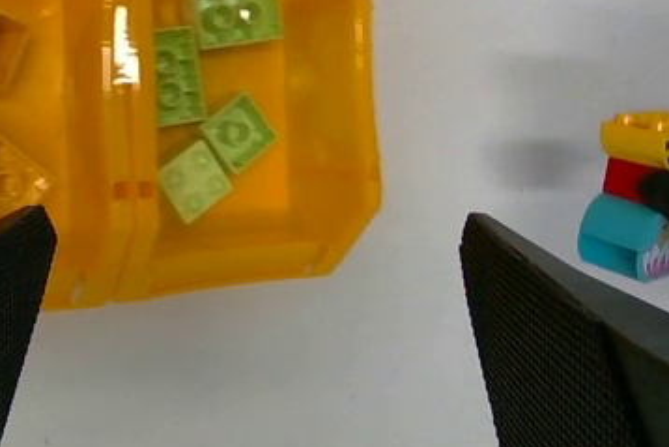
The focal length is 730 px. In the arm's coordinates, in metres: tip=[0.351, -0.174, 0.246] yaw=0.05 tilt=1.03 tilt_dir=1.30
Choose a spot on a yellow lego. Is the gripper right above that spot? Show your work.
Yellow lego: at (664, 139)
Going straight down, the gripper lands at: (50, 199)
Gap right in the image ≈ 0.263 m
Gap up in the image ≈ 0.033 m
Image right, in the arm's axes = (cos(yaw), sin(yaw)) = (cos(0.05), sin(0.05)) = (0.999, 0.050)
Image up, in the arm's axes = (-sin(yaw), cos(yaw)) = (-0.050, 0.999)
Move = gap right × image right + gap up × image up = 0.263 × (0.999, 0.050) + 0.033 × (-0.050, 0.999) = (0.261, 0.046) m
New position = tip + move = (0.351, -0.174) + (0.261, 0.046) = (0.612, -0.128) m
Length of the move = √(0.261² + 0.046²) = 0.265 m
Lined up (within 0.02 m)? 0.265 ≥ 0.02, so no
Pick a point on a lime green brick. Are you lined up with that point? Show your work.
Lime green brick: at (195, 184)
Going straight down, the gripper lands at: (50, 199)
Gap right in the image ≈ 0.068 m
Gap up in the image ≈ 0.009 m
Image right, in the arm's axes = (cos(yaw), sin(yaw)) = (cos(0.05), sin(0.05)) = (0.999, 0.050)
Image up, in the arm's axes = (-sin(yaw), cos(yaw)) = (-0.050, 0.999)
Move = gap right × image right + gap up × image up = 0.068 × (0.999, 0.050) + 0.009 × (-0.050, 0.999) = (0.067, 0.012) m
New position = tip + move = (0.351, -0.174) + (0.067, 0.012) = (0.418, -0.162) m
Length of the move = √(0.067² + 0.012²) = 0.068 m
Lined up (within 0.02 m)? 0.068 ≥ 0.02, so no
